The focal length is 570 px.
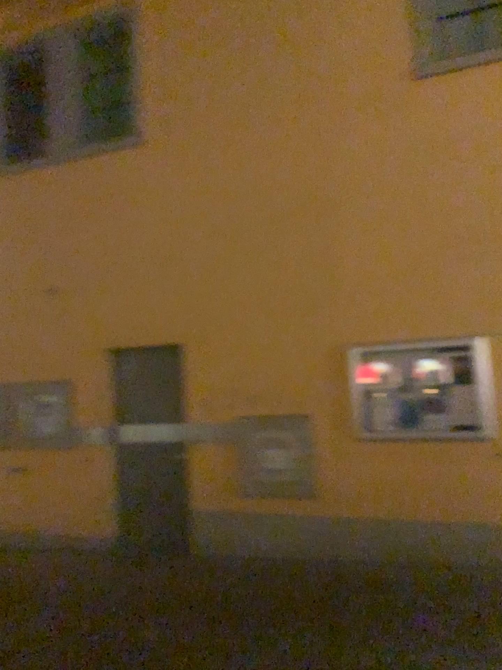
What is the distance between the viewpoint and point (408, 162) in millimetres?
4824

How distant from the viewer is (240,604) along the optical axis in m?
4.07

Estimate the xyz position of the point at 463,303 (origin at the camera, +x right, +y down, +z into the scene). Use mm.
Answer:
(1728, -195, 4594)

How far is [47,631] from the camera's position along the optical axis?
386cm

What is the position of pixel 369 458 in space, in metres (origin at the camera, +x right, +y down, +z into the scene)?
(1.00, 1.10, 4.77)

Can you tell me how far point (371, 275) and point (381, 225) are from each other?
1.42 feet

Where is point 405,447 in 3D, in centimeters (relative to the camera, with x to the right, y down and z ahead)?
(128, 98, 466)

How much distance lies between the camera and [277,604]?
4.01 m

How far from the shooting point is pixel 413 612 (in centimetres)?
369

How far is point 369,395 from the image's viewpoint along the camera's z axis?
4.78 meters

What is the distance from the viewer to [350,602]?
3.94 m

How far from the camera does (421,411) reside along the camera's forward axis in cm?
463

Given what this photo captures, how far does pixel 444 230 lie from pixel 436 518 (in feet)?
7.65

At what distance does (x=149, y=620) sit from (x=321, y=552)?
5.31 ft

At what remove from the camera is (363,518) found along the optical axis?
4.77m

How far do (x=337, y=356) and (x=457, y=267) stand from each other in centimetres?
123
